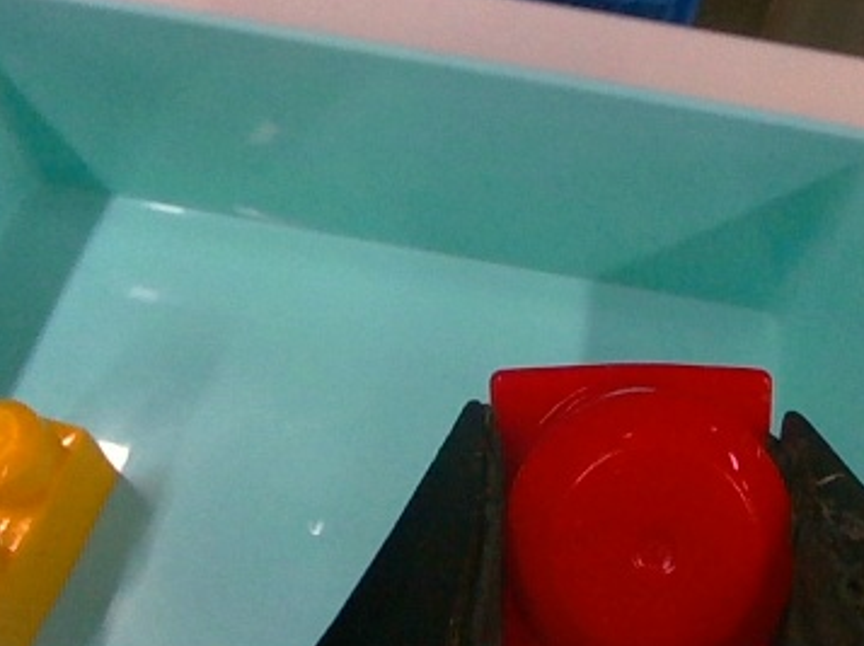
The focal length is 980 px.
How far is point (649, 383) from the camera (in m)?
0.09
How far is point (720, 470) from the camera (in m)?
0.09
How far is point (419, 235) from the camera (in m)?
0.36
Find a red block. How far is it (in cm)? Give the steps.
Pixel: (642, 538)
Edge pixels: (504, 539), (790, 523)
Size in the image = √((790 - 504)² + (539 - 523)²) = 286 px
Actual size ≈ 2.5 cm
Depth = focal length · actual size / size in the image = 980 · 2.5 / 286 = 8.6 cm
